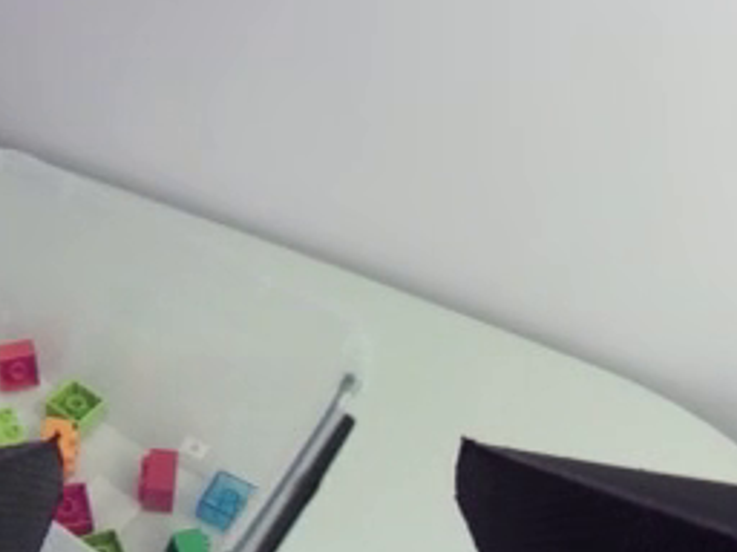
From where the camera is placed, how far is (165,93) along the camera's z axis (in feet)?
2.011

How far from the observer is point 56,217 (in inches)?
15.16

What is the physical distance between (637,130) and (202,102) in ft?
1.333

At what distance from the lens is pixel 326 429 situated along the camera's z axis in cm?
29.6

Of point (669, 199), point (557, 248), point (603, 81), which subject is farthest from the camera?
point (557, 248)

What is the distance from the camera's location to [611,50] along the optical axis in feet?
1.633

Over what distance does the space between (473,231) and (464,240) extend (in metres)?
0.013

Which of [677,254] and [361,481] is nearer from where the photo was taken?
[361,481]

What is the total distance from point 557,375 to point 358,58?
1.166 ft

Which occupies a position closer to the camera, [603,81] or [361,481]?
[361,481]

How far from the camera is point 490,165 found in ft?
1.917

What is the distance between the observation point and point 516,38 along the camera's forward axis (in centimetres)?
51.4

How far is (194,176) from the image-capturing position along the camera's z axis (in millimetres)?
661

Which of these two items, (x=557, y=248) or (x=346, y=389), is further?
(x=557, y=248)

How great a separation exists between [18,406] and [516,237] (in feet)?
1.519

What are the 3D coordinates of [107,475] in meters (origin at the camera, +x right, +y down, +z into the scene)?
(-0.178, 0.140, 0.414)

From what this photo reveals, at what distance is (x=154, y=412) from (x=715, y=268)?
0.524 meters

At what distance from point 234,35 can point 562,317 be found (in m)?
0.424

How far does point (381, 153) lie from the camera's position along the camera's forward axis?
602 mm

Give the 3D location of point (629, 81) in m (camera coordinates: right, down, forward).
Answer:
(0.225, -0.163, 0.510)

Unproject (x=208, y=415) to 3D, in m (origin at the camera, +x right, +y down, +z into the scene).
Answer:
(-0.101, 0.090, 0.404)

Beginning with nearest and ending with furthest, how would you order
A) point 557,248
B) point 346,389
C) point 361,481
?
1. point 346,389
2. point 361,481
3. point 557,248

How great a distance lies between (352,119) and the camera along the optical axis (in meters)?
0.589
